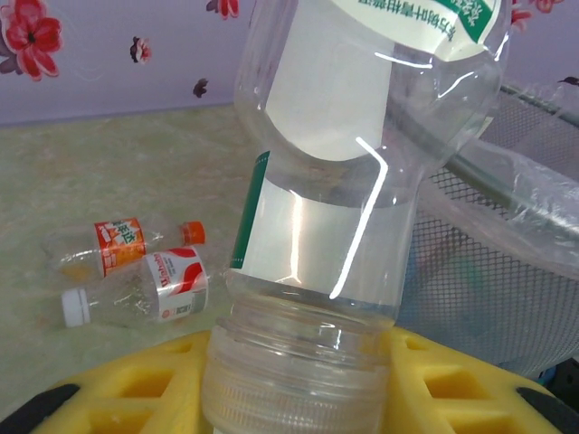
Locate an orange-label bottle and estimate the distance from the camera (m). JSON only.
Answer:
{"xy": [117, 245], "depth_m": 0.349}

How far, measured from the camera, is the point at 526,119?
0.331 meters

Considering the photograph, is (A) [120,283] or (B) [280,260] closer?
(B) [280,260]

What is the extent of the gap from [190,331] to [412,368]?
0.330m

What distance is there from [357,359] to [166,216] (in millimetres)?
435

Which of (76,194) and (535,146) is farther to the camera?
(76,194)

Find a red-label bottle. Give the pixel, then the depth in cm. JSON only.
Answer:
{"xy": [167, 285], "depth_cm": 32.7}

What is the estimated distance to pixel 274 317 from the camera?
6.7 cm

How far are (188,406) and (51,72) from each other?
0.634 m

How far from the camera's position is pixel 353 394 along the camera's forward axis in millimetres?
62

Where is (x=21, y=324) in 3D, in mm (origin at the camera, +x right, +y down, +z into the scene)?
(-244, 98, 319)

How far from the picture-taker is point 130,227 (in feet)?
1.194

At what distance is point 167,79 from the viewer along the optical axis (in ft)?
2.181

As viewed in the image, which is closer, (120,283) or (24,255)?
(120,283)

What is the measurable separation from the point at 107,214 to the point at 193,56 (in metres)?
0.383

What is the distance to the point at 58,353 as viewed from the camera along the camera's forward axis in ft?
1.020

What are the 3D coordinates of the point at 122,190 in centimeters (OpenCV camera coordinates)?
(-22.7, -3.6, 48.0)

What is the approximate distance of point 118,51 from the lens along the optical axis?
575 mm

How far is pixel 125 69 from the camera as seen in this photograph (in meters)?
0.601
